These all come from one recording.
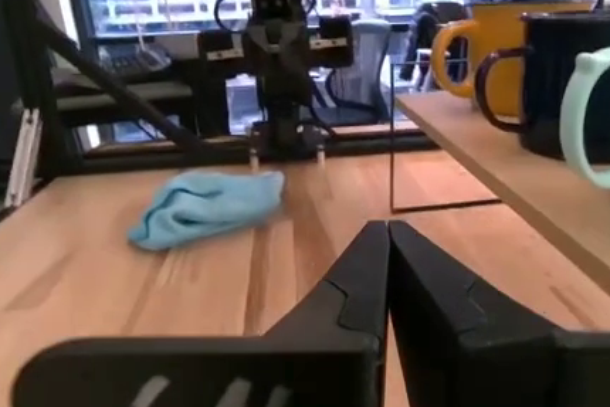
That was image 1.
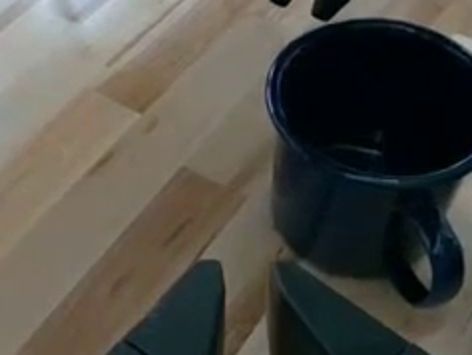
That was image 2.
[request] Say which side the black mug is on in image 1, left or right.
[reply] Right.
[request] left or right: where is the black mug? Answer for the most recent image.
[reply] Right.
